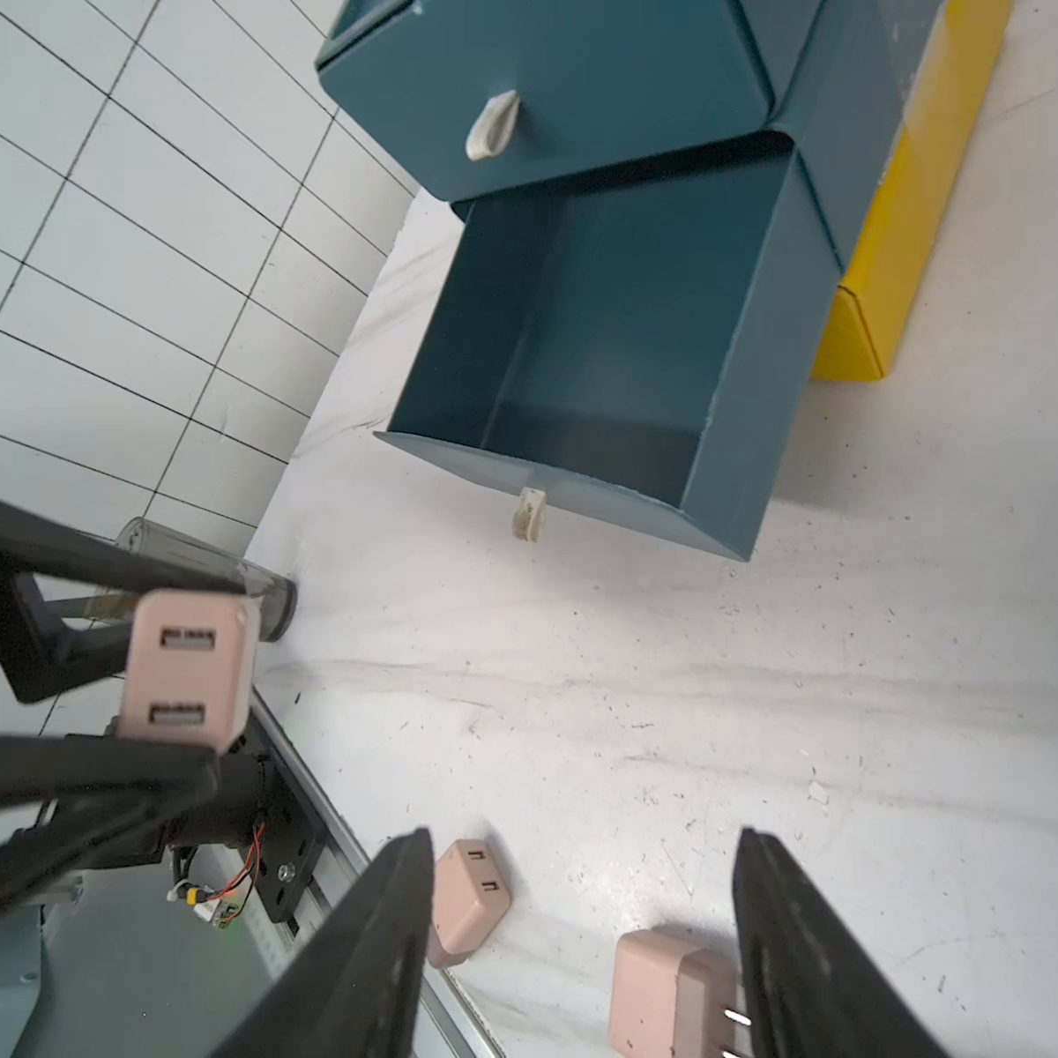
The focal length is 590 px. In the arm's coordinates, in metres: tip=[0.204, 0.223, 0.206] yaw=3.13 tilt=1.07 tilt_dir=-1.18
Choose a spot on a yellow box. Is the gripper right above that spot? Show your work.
Yellow box: pixel (877, 288)
Spot straight below the gripper: (867, 865)
Error right in the picture ≈ 0.059 m
Error up in the picture ≈ 0.211 m
Picture right, in the arm's axes = (cos(yaw), sin(yaw)) = (cos(3.13), sin(3.13)) = (-1.000, 0.012)
Picture up, in the arm's axes = (-sin(yaw), cos(yaw)) = (-0.012, -1.000)
Move = error right × picture right + error up × picture up = 0.059 × (-1.000, 0.012) + 0.211 × (-0.012, -1.000) = (-0.062, -0.210) m
Goal = tip + move = (0.204, 0.223) + (-0.062, -0.210) = (0.142, 0.013) m
Length of the move = √((-0.062)² + (-0.210)²) = 0.219 m
Lined up (within 0.02 m)? 0.219 ≥ 0.02, so no
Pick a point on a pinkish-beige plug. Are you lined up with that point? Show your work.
Pinkish-beige plug: pixel (472, 894)
Spot straight below the gripper: (867, 865)
Error right in the picture ≈ -0.194 m
Error up in the picture ≈ -0.015 m
Picture right, in the arm's axes = (cos(yaw), sin(yaw)) = (cos(3.13), sin(3.13)) = (-1.000, 0.012)
Picture up, in the arm's axes = (-sin(yaw), cos(yaw)) = (-0.012, -1.000)
Move = error right × picture right + error up × picture up = -0.194 × (-1.000, 0.012) + (-0.015) × (-0.012, -1.000) = (0.194, 0.013) m
Goal = tip + move = (0.204, 0.223) + (0.194, 0.013) = (0.398, 0.236) m
Length of the move = √(0.194² + 0.013²) = 0.194 m
Lined up (within 0.02 m)? 0.194 ≥ 0.02, so no
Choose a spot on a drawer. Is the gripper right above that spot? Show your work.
Drawer: pixel (630, 314)
Spot straight below the gripper: (867, 865)
Error right in the picture ≈ -0.042 m
Error up in the picture ≈ 0.218 m
Picture right, in the arm's axes = (cos(yaw), sin(yaw)) = (cos(3.13), sin(3.13)) = (-1.000, 0.012)
Picture up, in the arm's axes = (-sin(yaw), cos(yaw)) = (-0.012, -1.000)
Move = error right × picture right + error up × picture up = -0.042 × (-1.000, 0.012) + 0.218 × (-0.012, -1.000) = (0.039, -0.219) m
Goal = tip + move = (0.204, 0.223) + (0.039, -0.219) = (0.243, 0.004) m
Length of the move = √(0.039² + (-0.219)²) = 0.222 m
Lined up (within 0.02 m)? 0.222 ≥ 0.02, so no
